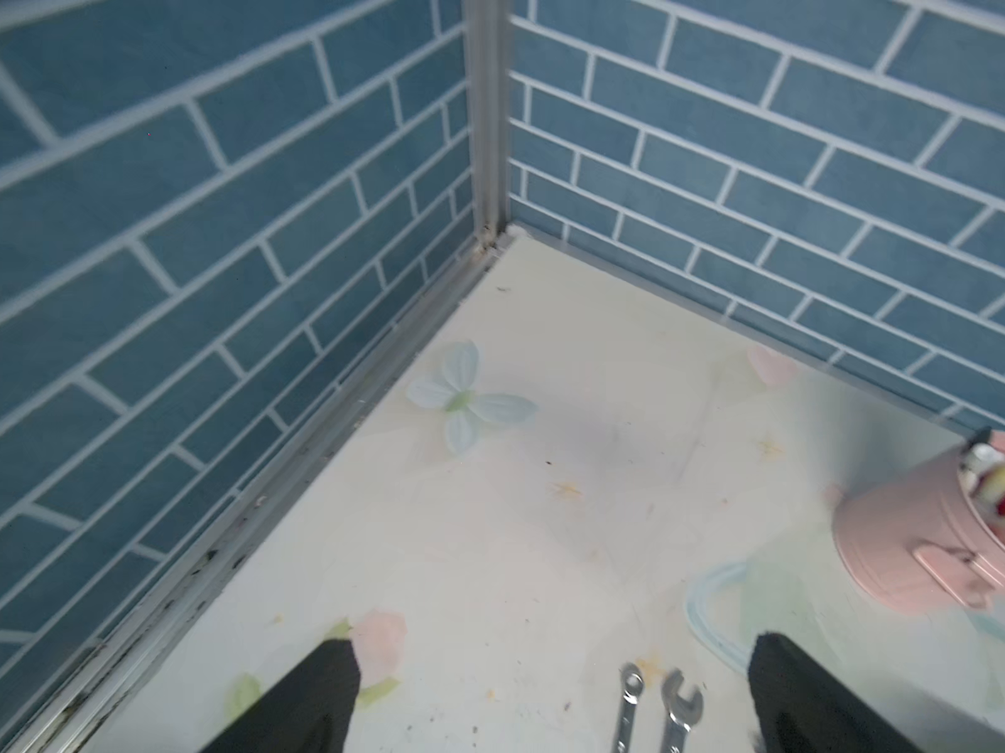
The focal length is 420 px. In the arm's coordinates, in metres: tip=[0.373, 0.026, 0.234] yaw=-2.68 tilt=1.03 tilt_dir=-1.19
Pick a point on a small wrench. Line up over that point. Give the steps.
Small wrench: pixel (684, 712)
Where the gripper would land: (510, 663)
Error right in the image ≈ 0.119 m
Error up in the image ≈ -0.027 m
Image right, in the arm's axes = (cos(yaw), sin(yaw)) = (cos(-2.68), sin(-2.68)) = (-0.895, -0.445)
Image up, in the arm's axes = (-sin(yaw), cos(yaw)) = (0.445, -0.895)
Move = error right × image right + error up × image up = 0.119 × (-0.895, -0.445) + (-0.027) × (0.445, -0.895) = (-0.119, -0.029) m
Target = tip + move = (0.373, 0.026) + (-0.119, -0.029) = (0.254, -0.003) m
Length of the move = √((-0.119)² + (-0.029)²) = 0.122 m
Lined up to begin with (within 0.02 m)? 0.122 ≥ 0.02, so no
